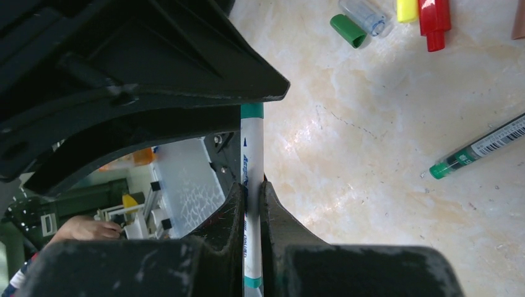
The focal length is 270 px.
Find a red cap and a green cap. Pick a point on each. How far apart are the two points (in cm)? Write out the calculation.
Red cap: at (436, 35), depth ≈ 15.6 cm
Green cap: at (347, 28), depth ≈ 20.4 cm
Gap across the image ≈ 4.6 cm
Depth gap = 20.4 - 15.6 = 4.8 cm
Distance = sqrt(gap across the image^2 + depth gap^2) = sqrt(4.6^2 + 4.8^2) = 6.6 cm
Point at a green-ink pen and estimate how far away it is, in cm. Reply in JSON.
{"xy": [509, 132], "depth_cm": 13.7}
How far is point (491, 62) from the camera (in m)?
0.145
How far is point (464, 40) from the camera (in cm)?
15.3
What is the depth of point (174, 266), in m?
0.032
